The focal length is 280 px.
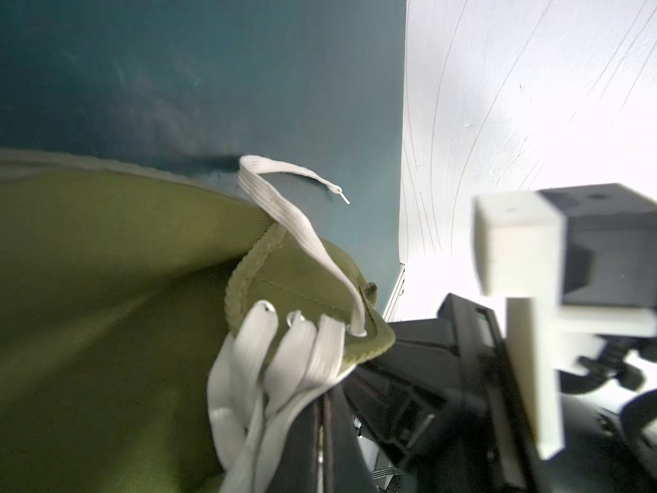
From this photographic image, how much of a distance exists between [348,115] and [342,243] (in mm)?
114

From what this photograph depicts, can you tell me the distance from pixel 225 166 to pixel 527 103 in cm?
47.1

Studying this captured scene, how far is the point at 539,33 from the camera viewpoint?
1.227 ft

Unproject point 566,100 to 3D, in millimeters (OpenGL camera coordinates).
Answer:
(333, 192, -393)

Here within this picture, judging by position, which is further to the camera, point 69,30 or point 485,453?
point 485,453

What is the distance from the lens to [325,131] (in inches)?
8.52

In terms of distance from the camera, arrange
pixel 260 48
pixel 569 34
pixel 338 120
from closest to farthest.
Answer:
1. pixel 260 48
2. pixel 338 120
3. pixel 569 34

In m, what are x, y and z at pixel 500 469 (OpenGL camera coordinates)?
(0.064, -0.078, -0.107)

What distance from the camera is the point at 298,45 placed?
0.557ft

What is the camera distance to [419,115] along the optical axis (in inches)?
18.92

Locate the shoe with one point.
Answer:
(313, 340)

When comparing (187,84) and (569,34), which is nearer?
(187,84)

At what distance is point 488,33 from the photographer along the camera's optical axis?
39.5 cm

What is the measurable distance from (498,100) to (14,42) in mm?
520

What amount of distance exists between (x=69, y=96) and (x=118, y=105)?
13 mm

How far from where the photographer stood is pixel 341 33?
0.216m

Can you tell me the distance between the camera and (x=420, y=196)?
0.545 metres

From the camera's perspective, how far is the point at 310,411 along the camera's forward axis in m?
0.079
